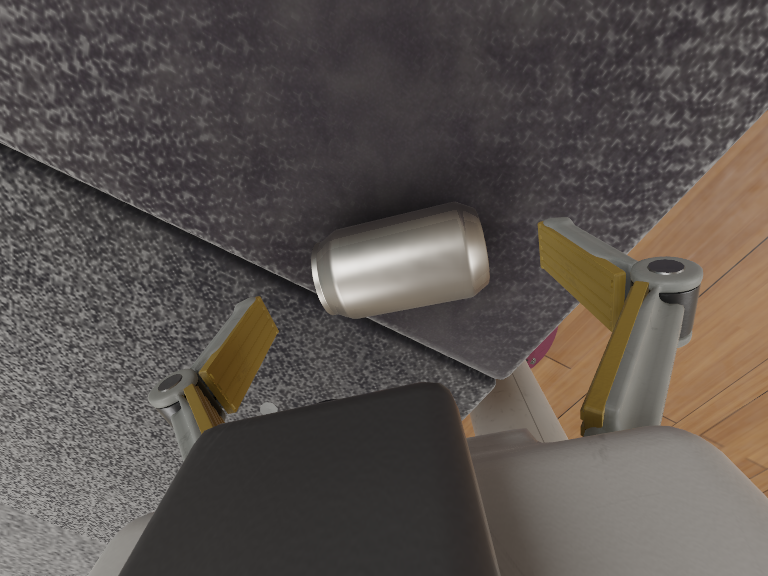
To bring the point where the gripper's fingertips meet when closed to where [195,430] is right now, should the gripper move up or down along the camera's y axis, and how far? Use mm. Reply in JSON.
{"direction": "down", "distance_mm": 46}

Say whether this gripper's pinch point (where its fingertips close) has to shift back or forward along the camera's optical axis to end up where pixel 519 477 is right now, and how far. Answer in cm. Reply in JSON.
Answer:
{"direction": "back", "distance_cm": 12.8}

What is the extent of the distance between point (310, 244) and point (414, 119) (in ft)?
0.389

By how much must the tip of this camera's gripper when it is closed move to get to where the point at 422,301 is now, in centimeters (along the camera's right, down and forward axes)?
(1.9, 1.3, 4.4)

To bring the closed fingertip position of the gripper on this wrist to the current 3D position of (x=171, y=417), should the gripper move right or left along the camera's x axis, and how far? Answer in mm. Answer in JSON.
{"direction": "left", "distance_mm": 83}

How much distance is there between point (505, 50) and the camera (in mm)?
201

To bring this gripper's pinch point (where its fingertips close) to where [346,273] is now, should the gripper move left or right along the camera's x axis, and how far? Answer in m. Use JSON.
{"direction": "left", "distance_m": 0.030}

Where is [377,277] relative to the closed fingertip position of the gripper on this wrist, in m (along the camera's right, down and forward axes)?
(-0.011, -0.003, 0.032)

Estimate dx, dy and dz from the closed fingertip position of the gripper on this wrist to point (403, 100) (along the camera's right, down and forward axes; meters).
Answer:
(0.006, -0.118, 0.043)

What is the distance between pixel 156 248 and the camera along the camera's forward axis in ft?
0.893

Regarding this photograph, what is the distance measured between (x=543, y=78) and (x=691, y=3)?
0.275ft

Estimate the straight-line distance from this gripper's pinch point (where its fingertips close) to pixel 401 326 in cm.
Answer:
13.0

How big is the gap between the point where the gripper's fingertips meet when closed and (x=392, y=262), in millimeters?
32

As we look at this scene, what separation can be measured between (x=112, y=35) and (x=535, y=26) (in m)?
0.257

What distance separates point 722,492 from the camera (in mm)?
37

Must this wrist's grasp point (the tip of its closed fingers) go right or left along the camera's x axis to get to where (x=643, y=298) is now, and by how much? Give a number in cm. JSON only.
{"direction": "right", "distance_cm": 6.7}

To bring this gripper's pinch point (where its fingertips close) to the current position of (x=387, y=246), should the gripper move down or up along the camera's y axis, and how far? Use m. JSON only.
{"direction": "up", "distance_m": 0.022}

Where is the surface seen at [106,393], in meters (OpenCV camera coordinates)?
(-0.294, 0.112, 0.351)

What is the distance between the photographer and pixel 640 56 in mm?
201

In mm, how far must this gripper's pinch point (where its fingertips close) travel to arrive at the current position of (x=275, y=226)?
131
